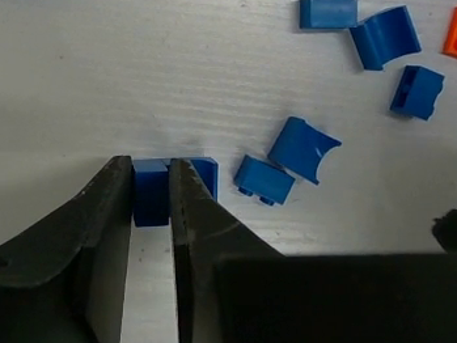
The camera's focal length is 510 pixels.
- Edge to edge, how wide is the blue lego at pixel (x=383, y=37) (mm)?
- I'd say 18 millimetres.
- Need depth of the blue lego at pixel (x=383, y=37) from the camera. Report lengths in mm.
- Roughly 162 millimetres.
